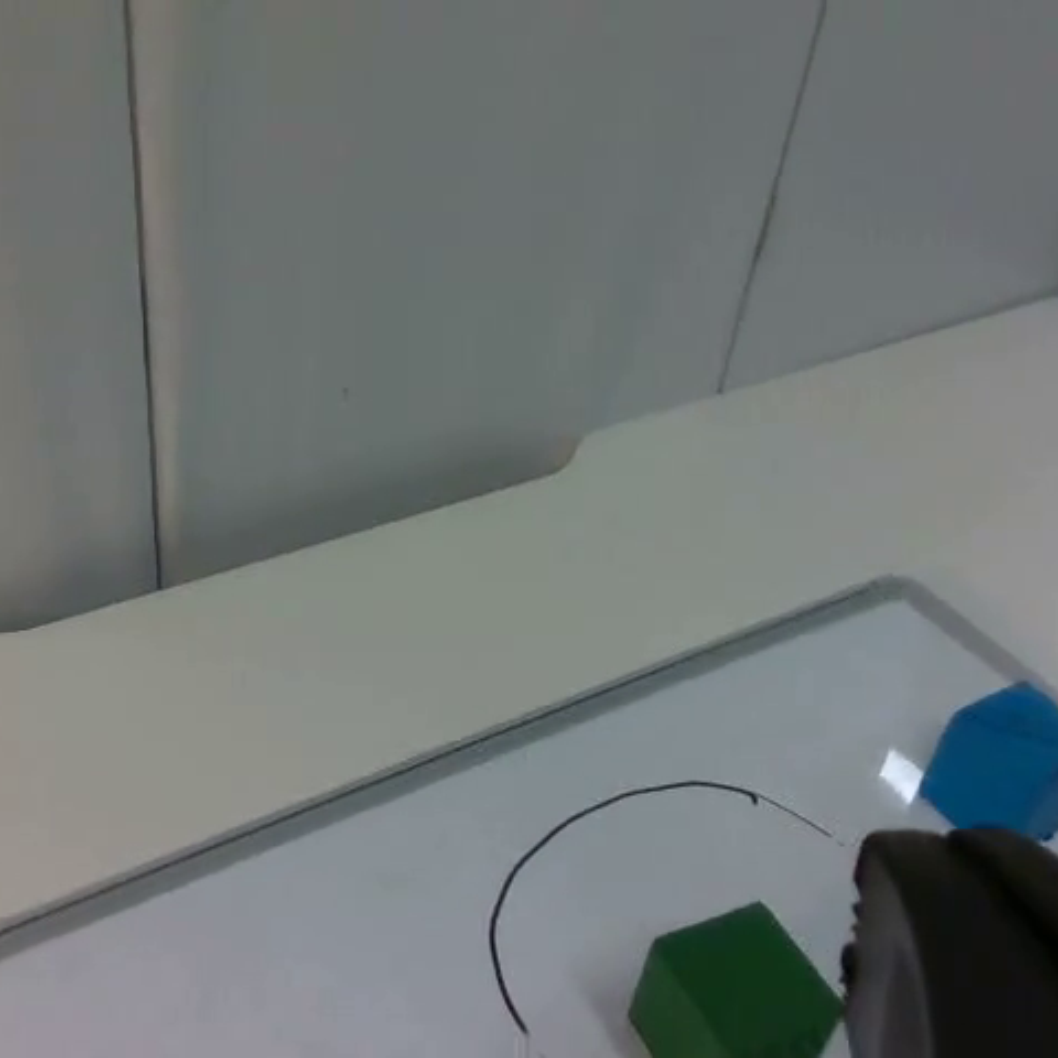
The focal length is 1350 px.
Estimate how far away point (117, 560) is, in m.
0.73
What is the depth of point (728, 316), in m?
0.88
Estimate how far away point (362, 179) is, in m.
0.66
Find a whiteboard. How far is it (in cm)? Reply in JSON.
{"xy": [322, 935], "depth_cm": 54.0}
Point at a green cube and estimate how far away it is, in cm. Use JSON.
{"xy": [728, 990], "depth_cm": 47.3}
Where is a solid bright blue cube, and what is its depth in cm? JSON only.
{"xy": [1012, 765], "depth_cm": 57.9}
